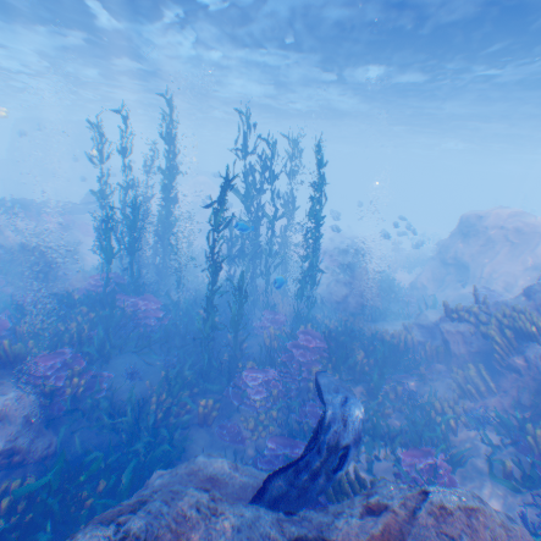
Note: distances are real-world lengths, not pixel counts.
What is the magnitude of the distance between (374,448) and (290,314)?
7.10 m

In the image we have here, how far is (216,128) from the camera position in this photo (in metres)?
50.8

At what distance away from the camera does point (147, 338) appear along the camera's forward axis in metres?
11.6

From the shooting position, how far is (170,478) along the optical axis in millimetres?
7284

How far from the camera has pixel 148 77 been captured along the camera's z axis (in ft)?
88.5

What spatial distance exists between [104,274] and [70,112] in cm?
4447

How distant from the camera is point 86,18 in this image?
17.2m

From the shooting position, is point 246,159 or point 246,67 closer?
point 246,159

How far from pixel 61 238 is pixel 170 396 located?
17.4 m

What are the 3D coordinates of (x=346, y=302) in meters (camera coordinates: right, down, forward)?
(3.89, 1.51, 20.34)

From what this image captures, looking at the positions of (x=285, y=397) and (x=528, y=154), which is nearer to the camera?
(x=285, y=397)

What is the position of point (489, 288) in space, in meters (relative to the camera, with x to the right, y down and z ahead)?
(9.17, 0.67, 16.52)

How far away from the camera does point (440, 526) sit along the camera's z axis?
15.7ft

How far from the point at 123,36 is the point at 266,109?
17.5 metres

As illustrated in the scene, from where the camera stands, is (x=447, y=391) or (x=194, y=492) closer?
(x=194, y=492)

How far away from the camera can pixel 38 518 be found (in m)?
7.15

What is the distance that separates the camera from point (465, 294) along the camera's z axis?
61.4 ft

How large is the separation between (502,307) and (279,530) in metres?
8.65

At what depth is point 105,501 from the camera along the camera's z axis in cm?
733

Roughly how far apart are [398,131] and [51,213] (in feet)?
110

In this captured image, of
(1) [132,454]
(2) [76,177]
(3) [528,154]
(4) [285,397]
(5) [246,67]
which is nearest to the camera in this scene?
(1) [132,454]

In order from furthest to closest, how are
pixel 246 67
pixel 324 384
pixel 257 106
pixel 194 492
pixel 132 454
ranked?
pixel 257 106
pixel 246 67
pixel 132 454
pixel 324 384
pixel 194 492

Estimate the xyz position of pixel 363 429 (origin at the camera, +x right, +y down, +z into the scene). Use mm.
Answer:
(2256, 3773, 9986)
